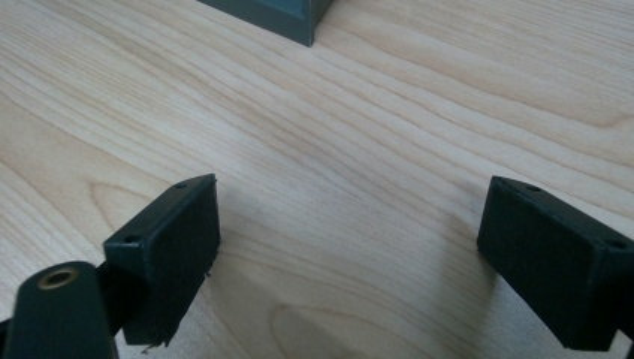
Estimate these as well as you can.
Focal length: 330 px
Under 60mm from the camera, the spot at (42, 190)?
no
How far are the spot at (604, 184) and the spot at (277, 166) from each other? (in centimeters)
11.2
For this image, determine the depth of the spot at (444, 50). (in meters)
0.140
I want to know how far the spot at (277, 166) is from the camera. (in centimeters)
11.4
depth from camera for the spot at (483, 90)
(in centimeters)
12.9
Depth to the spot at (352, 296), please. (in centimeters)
9.4
